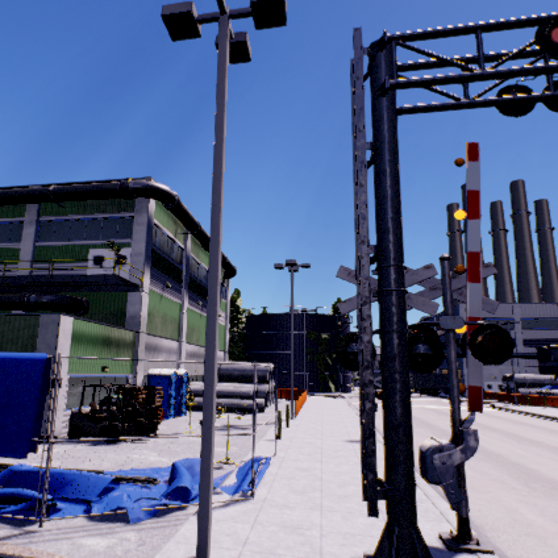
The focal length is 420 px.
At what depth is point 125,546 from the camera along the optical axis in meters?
6.81

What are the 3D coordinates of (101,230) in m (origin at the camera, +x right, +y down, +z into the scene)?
(-11.66, -3.13, 26.48)

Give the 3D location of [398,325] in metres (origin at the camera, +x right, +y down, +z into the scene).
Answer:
(1.85, 0.75, 6.94)

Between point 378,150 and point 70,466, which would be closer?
point 378,150

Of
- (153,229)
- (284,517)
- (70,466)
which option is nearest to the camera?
(284,517)

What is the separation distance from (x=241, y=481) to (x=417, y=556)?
5426 millimetres

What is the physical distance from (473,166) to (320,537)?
25.2 feet

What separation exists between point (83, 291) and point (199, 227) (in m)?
10.4

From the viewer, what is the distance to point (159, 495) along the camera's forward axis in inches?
372

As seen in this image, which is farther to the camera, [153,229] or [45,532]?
[153,229]

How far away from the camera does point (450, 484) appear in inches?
295

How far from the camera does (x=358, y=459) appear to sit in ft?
48.0

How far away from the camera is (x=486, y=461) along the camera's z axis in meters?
17.1

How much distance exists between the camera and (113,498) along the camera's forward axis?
865 cm

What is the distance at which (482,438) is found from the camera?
76.7 feet

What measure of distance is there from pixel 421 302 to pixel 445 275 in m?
1.14

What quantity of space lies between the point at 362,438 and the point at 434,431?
2116cm

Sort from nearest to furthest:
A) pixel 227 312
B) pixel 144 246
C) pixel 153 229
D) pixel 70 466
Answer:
pixel 70 466, pixel 144 246, pixel 153 229, pixel 227 312

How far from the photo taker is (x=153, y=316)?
27.1 metres

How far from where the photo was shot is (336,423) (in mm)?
25278

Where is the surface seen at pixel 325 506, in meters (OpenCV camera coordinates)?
(0.98, 4.98, 9.31)

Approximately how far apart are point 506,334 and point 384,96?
4693 millimetres

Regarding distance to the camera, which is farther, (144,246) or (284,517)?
(144,246)
